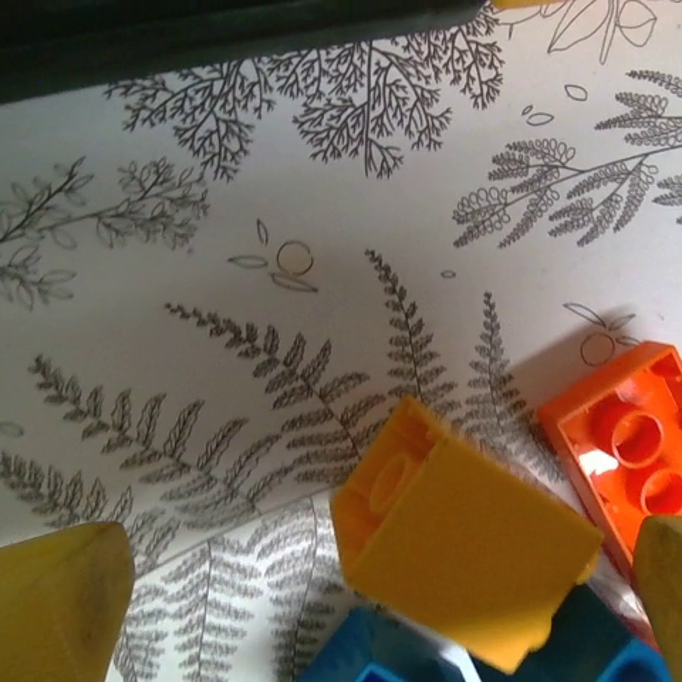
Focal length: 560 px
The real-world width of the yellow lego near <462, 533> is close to 3.2 cm.
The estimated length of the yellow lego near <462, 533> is 4.8 cm.
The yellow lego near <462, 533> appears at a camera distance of 9.7 cm.
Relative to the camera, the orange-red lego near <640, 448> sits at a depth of 12.6 cm.
